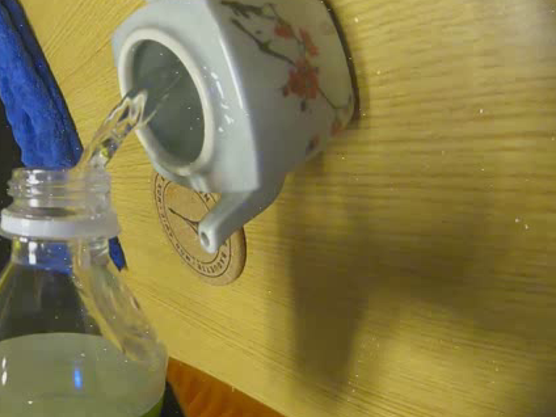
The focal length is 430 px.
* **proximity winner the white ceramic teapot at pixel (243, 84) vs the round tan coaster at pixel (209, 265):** the white ceramic teapot
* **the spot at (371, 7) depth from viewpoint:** 113 millimeters
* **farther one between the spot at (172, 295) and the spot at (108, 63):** the spot at (172, 295)
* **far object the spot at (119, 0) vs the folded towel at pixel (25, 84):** the folded towel at pixel (25, 84)
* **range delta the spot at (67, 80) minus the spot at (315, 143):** 196 millimeters
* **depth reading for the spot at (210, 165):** 100 millimeters
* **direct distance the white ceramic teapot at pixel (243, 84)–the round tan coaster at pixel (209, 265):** 194 millimeters
